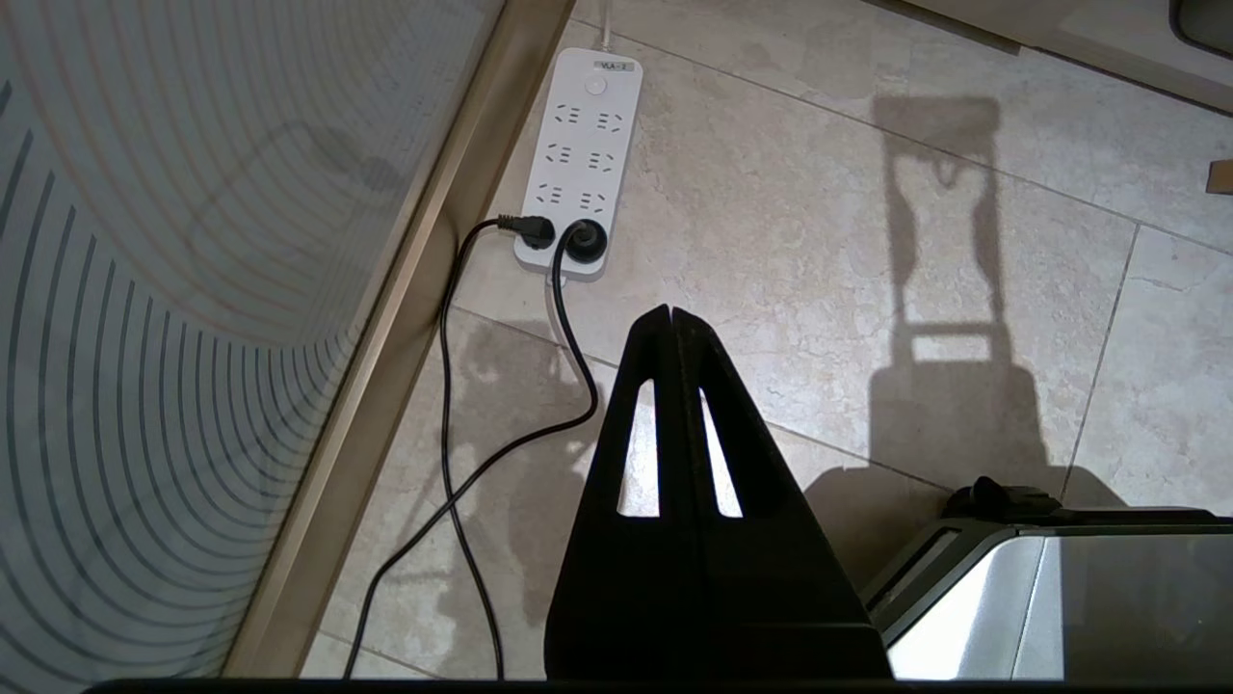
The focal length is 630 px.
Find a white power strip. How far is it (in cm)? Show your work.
Pixel: (597, 78)
Opposite edges: (535, 154), (622, 173)
Span in the image = sqrt((622 - 535)**2 + (173 - 154)**2) = 89 px
Real span ~ 8.7 cm
Distance = focal length * real span / span in the image = 630 * 8.7 / 89 = 61.6 cm
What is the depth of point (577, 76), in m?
0.613
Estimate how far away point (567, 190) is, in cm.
59.9
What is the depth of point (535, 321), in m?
0.614
